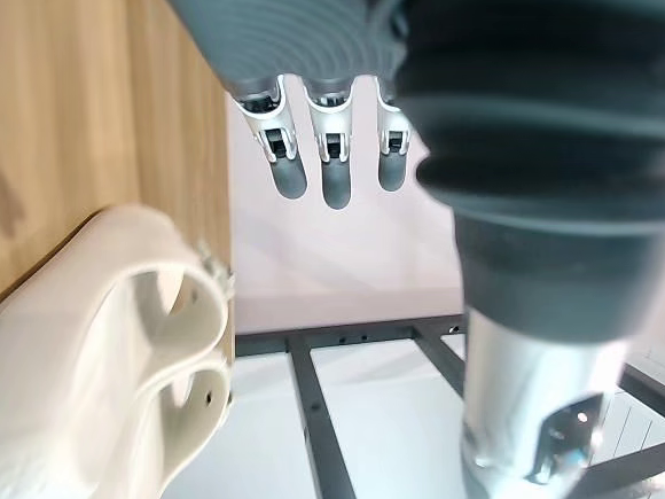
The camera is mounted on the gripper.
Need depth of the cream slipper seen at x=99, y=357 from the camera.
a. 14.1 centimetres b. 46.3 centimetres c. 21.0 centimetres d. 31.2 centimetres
a
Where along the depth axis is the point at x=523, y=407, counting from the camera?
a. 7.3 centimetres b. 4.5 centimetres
a
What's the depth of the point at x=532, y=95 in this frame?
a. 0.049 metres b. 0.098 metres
a
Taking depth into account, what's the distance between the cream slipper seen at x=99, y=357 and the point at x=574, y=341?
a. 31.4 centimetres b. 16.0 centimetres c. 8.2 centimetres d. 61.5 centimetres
b
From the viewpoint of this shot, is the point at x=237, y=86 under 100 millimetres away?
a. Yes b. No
a
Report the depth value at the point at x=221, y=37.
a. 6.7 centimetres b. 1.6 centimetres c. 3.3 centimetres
a
